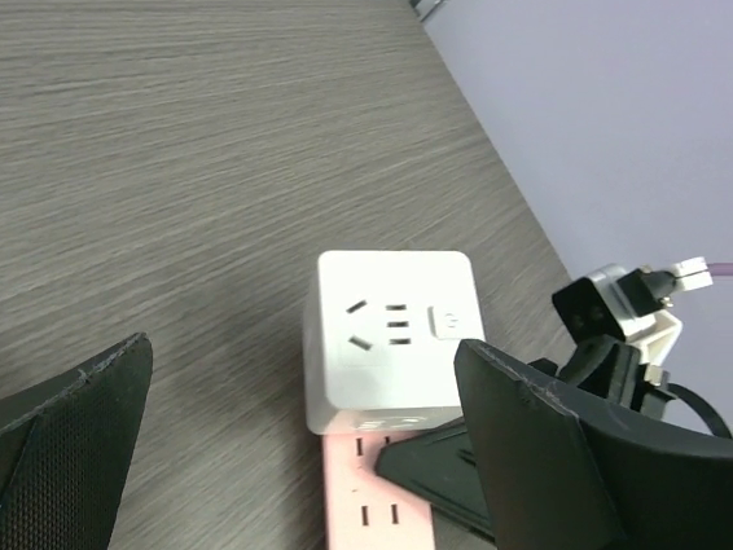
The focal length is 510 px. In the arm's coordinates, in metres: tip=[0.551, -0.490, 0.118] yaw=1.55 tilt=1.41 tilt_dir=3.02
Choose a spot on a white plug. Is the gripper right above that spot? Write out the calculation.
White plug: at (389, 315)
Where the gripper would land: (193, 415)
Gap right in the image ~ 0.034 m
Gap up in the image ~ 0.020 m
Image right, in the arm's axes = (cos(yaw), sin(yaw)) = (cos(1.55), sin(1.55)) = (0.021, 1.000)
Image up, in the arm's axes = (-sin(yaw), cos(yaw)) = (-1.000, 0.021)
Move = gap right * image right + gap up * image up = 0.034 * (0.021, 1.000) + 0.020 * (-1.000, 0.021) = (-0.019, 0.034) m
New position = tip + move = (0.551, -0.490) + (-0.019, 0.034) = (0.532, -0.456) m
Distance to move = sqrt((-0.019)**2 + 0.034**2) = 0.039 m
Lined up (within 0.02 m)? 0.039 >= 0.02, so no
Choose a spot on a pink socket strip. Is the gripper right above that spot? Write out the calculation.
Pink socket strip: at (380, 528)
Where the gripper would land: (193, 415)
Gap right in the image ~ 0.075 m
Gap up in the image ~ -0.042 m
Image right, in the arm's axes = (cos(yaw), sin(yaw)) = (cos(1.55), sin(1.55)) = (0.021, 1.000)
Image up, in the arm's axes = (-sin(yaw), cos(yaw)) = (-1.000, 0.021)
Move = gap right * image right + gap up * image up = 0.075 * (0.021, 1.000) + (-0.042) * (-1.000, 0.021) = (0.044, 0.074) m
New position = tip + move = (0.551, -0.490) + (0.044, 0.074) = (0.595, -0.416) m
Distance to move = sqrt(0.044**2 + 0.074**2) = 0.086 m
Lined up (within 0.02 m)? 0.086 >= 0.02, so no
